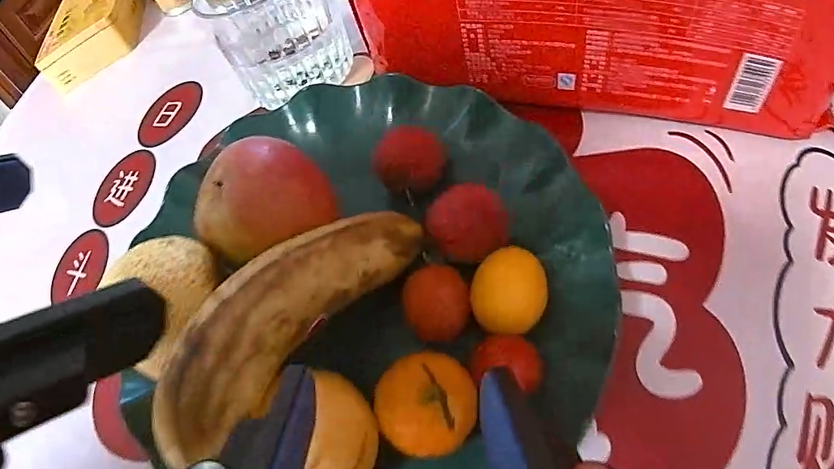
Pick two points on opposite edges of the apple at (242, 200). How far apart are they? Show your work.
Physical size ≈ 6.1 cm
Edge pixels: (193, 224), (317, 166)
Size in the image = √((317 − 193)² + (224 − 166)²) = 137 px
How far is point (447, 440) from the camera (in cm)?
16.9
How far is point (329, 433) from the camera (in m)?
0.157
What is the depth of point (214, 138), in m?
0.307
